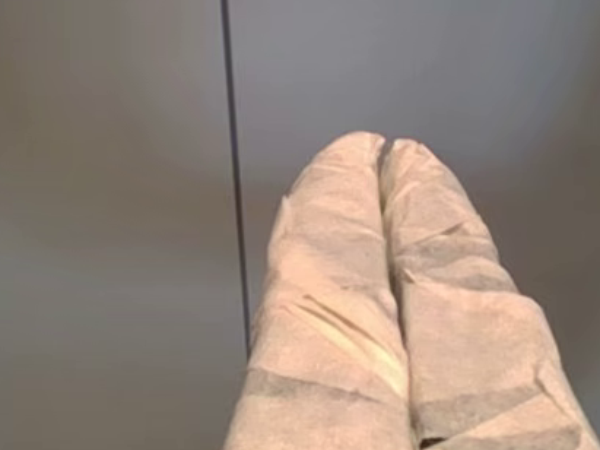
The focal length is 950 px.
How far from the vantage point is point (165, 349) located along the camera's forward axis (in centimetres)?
81.5

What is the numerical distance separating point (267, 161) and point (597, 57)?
22.7cm

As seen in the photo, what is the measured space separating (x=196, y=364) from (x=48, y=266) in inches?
6.54

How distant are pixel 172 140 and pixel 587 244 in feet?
1.045

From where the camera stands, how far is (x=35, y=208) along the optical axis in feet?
2.267

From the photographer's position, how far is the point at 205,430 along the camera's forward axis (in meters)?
0.898

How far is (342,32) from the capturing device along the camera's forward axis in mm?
584

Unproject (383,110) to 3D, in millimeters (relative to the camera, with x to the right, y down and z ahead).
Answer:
(53, -75, 625)

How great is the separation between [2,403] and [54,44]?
0.415 m

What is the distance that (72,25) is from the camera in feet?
1.904

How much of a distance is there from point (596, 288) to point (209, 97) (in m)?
0.347

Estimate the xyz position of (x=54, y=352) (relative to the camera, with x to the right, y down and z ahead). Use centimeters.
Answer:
(-21.3, 11.0, 81.7)

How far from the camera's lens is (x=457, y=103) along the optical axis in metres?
0.622

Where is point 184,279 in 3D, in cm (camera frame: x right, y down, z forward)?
(-9.2, 4.3, 74.9)

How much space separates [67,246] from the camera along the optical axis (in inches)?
28.33

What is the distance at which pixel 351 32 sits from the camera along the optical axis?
1.917 ft

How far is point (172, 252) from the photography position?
0.727 meters
